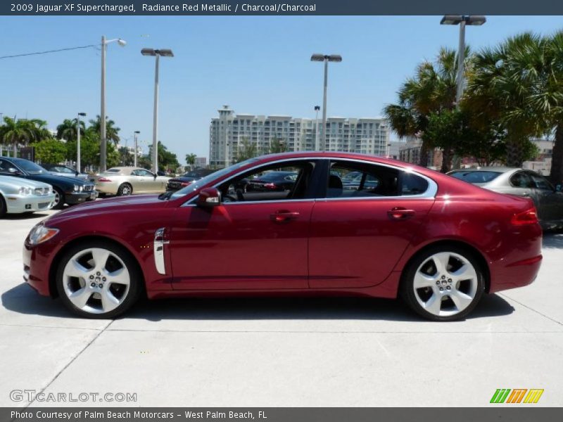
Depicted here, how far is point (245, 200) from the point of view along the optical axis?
4492 mm

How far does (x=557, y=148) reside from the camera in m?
11.6

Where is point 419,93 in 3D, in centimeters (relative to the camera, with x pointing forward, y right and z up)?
(2094, 601, 515)

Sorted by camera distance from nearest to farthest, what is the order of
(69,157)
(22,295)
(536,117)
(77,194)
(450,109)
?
(22,295)
(536,117)
(77,194)
(450,109)
(69,157)

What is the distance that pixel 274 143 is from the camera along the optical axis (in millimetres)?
56219

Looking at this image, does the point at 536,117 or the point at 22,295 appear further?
the point at 536,117

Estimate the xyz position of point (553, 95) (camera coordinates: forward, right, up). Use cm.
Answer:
(1010, 573, 244)

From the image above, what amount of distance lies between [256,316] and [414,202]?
172cm

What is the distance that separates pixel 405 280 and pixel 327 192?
3.37 feet

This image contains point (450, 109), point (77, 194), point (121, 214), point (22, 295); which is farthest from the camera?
point (450, 109)

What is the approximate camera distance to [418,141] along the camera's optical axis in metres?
24.4

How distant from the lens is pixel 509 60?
11.9 metres

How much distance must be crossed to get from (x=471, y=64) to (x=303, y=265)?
14618 mm

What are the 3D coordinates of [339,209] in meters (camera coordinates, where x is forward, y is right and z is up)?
(4.11, 0.50, 0.01)

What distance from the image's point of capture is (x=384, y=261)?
13.5 ft

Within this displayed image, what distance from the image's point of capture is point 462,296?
418cm

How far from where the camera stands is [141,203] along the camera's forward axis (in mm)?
4188

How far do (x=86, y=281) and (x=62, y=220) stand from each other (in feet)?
1.86

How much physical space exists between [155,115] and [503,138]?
66.2 ft

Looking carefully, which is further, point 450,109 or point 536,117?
point 450,109

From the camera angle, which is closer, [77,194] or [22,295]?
[22,295]

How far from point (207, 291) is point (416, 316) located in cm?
191

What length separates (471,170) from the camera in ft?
29.4
